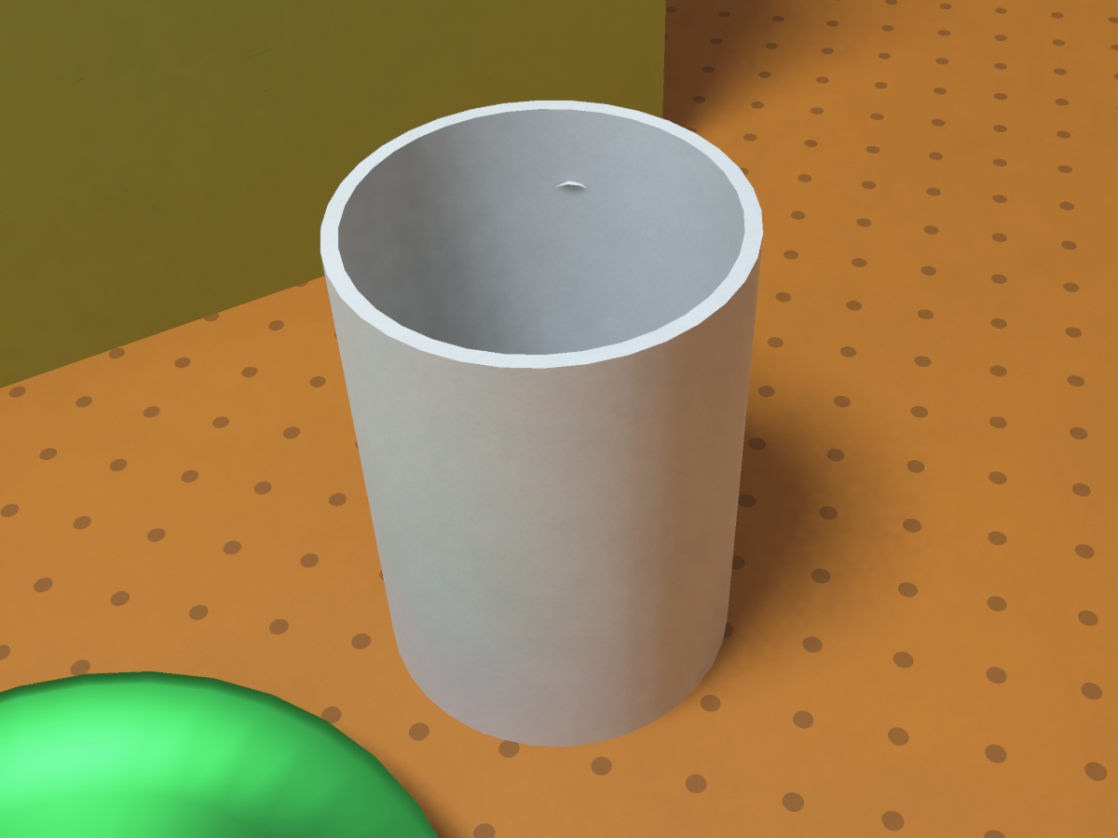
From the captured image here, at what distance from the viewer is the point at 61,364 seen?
1.201ft

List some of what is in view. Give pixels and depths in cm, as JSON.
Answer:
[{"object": "mug", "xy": [552, 462], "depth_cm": 21.9}]

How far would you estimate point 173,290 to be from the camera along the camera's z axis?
36.9 centimetres

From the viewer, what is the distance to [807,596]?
304 millimetres

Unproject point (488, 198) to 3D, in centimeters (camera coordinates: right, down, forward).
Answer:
(-1.4, -4.3, 26.8)

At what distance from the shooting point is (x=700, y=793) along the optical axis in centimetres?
27.1

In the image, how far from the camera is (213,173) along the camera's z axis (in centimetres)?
35.3

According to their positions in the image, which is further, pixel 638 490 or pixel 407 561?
pixel 407 561

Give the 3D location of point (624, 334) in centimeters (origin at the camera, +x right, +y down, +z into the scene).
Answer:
(1.4, -1.8, 29.1)

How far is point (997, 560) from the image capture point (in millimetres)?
310

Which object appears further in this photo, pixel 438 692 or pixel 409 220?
pixel 438 692

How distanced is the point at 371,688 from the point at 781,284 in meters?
0.167

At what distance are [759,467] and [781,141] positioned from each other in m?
0.143

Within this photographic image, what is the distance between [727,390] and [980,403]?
0.457 ft

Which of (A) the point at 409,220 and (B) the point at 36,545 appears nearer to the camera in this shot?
(A) the point at 409,220

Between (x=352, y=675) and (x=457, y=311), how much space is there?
8.2 centimetres

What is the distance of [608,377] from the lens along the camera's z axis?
0.208 meters

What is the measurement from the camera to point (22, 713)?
26.7 centimetres
